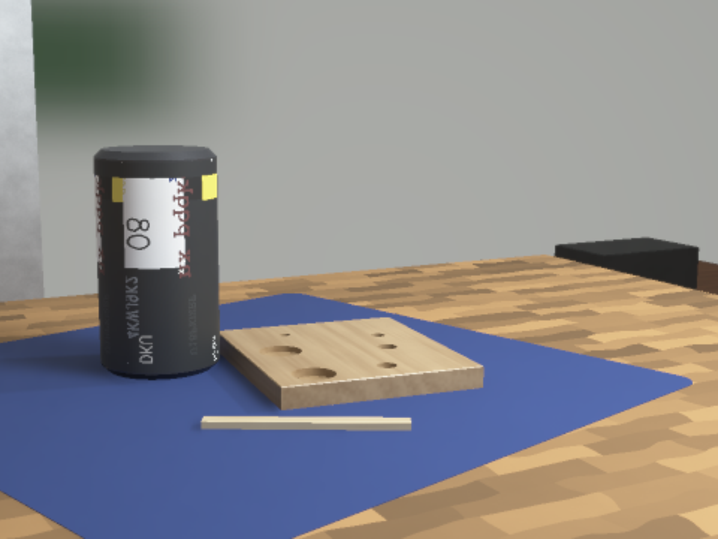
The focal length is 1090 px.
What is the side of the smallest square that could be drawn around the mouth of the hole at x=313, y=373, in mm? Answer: 23 millimeters.
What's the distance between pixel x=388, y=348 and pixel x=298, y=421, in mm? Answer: 124 millimeters.
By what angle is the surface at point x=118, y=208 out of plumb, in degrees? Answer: 0 degrees.
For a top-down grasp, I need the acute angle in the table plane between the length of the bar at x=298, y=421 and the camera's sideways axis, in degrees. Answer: 1 degree.
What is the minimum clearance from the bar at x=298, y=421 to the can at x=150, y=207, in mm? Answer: 77 millimeters.
